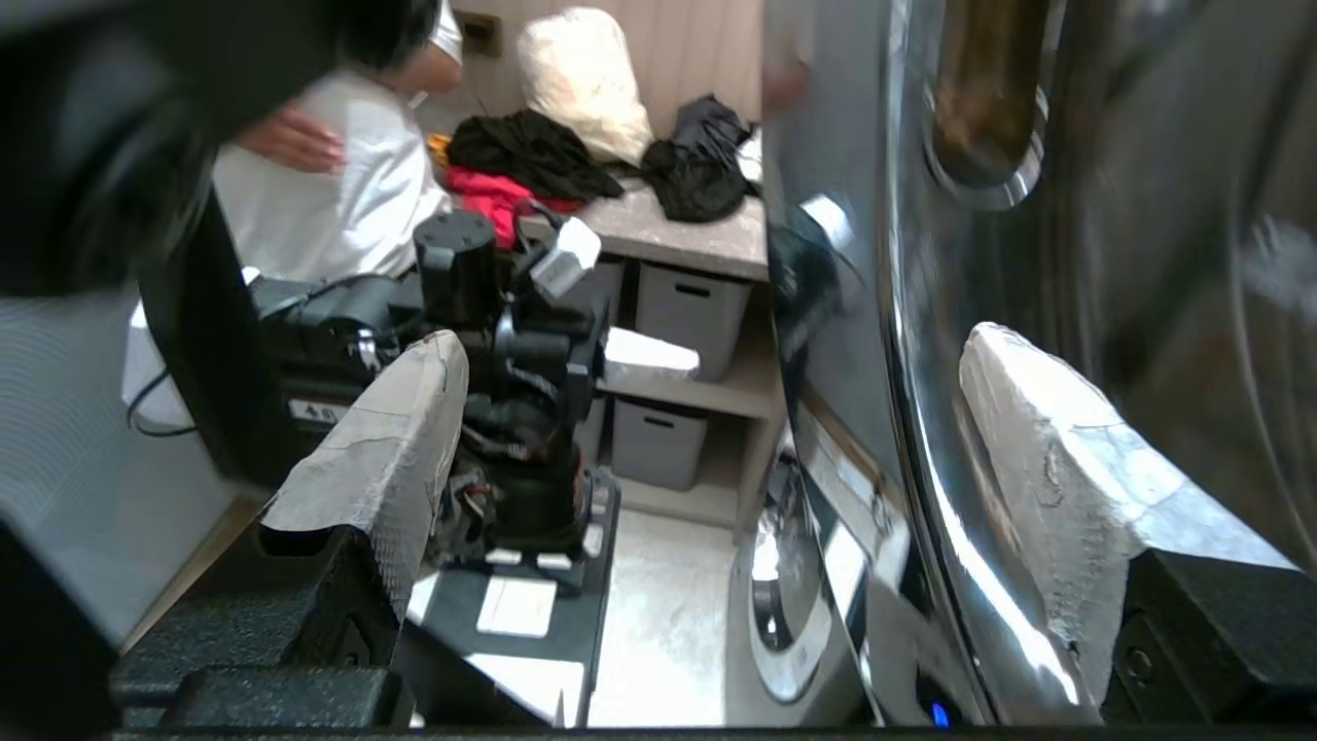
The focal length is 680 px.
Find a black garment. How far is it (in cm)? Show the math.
Location: (519, 145)
Edges: (459, 125), (620, 184)
Span in the image = √((620 - 459)² + (184 - 125)²) = 171 px
Physical span ≈ 33.1 cm
Distance = focal length × physical span / span in the image = 680 × 33.1 / 171 = 131.6 cm
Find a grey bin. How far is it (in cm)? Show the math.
Location: (692, 302)
Edges: (636, 315), (739, 333)
Span in the image = √((739 - 636)² + (333 - 315)²) = 105 px
Physical span ≈ 22.8 cm
Distance = focal length × physical span / span in the image = 680 × 22.8 / 105 = 147.7 cm
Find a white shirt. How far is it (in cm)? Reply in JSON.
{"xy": [322, 227], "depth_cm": 100.8}
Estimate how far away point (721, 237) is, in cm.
134.1
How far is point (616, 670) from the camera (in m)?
1.58
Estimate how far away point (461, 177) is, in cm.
129.1
